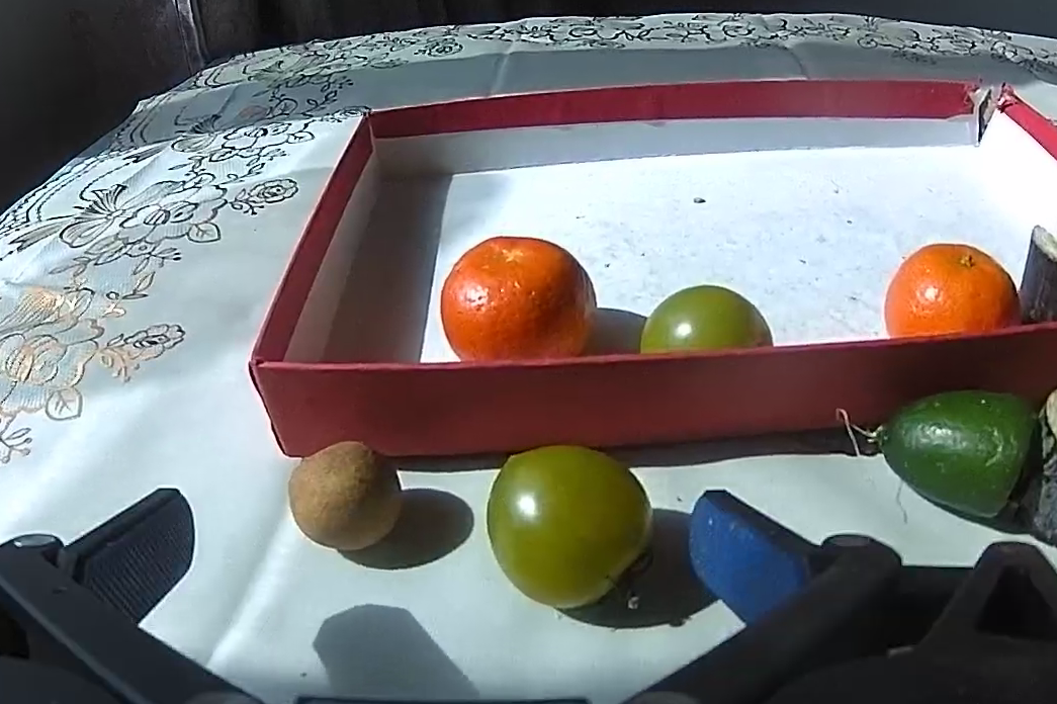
If this photo were rotated 180 degrees, would the brown round fruit seen at (342, 491) end up to the right or left of the big green tomato seen at (707, 317)? right
Sweeping sideways from the photo's centre, which direction gets you to the big green tomato seen at (707, 317) before you hit the edge, left or right? right
Suppose the picture is reflected across a vertical line. Would the green fruit seen at (566, 513) then sit to the right or left of the brown round fruit seen at (342, 491)? left
